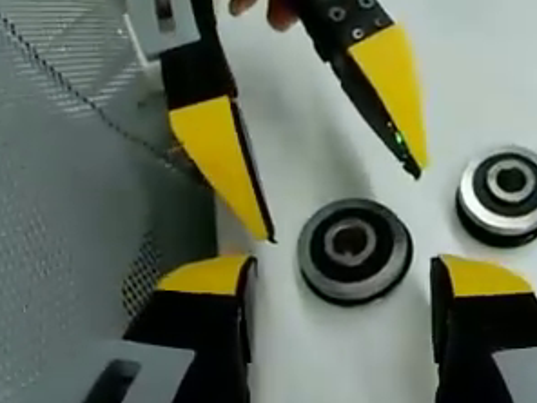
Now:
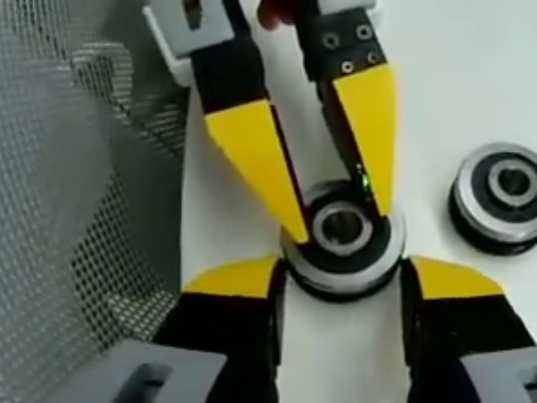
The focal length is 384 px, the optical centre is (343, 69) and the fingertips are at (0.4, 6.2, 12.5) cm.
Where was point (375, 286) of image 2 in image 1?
[390, 288]
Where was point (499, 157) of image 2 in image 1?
[496, 158]
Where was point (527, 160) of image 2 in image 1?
[522, 158]
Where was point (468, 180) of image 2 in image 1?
[470, 183]
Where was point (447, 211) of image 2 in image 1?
[455, 212]
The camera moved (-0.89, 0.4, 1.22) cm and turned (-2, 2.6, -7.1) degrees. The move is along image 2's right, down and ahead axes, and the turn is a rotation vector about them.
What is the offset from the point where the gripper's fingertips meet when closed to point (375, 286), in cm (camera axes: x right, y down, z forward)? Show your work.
In image 1: (390, 288)
Lens distortion: significant, but it mostly cancels in the depth
Corrected for the turn = (390, 288) rotated by (2, -2.6, 7.1) degrees = (346, 273)
Shift in x = 346 − 375 = -29 px
Pixels from centre = 346 − 343 = 3 px
Depth = (focal length × move right − pixels from centre × move ahead) ÷ shift = (384 × (-0.89) − 3 × 1.22) ÷ (-29) = (-341.76 − 3.66) ÷ (-29) = -345.42 ÷ (-29) = 11.9 cm
Right of the camera ≈ 1.1 cm
Down from the camera ≈ 7.6 cm
Offset = (right, down, depth) − fingertips = (1.1, 7.6, 11.9) − (0.4, 6.2, 12.5) = (0.7, 1.4, -0.6) cm
Would the fingertips close on that exact spot? maybe
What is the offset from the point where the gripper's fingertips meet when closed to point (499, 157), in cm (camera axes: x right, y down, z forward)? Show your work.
In image 1: (496, 158)
Lens distortion: significant, but it mostly cancels in the depth
Corrected for the turn = (496, 158) rotated by (2, -2.6, 7.1) degrees = (464, 159)
Shift in x = 464 − 499 = -35 px
Pixels from centre = 464 − 343 = 121 px
Depth = (focal length × move right − pixels from centre × move ahead) ÷ shift = (384 × (-0.89) − 121 × 1.22) ÷ (-35) = (-341.76 − 147.62) ÷ (-35) = -489.38 ÷ (-35) = 14.0 cm
Right of the camera ≈ 6.1 cm
Down from the camera ≈ 3.4 cm
Offset = (right, down, depth) − fingertips = (6.1, 3.4, 14.0) − (0.4, 6.2, 12.5) = (5.7, -2.8, 1.5) cm
Would the fingertips close on that exact spot? no
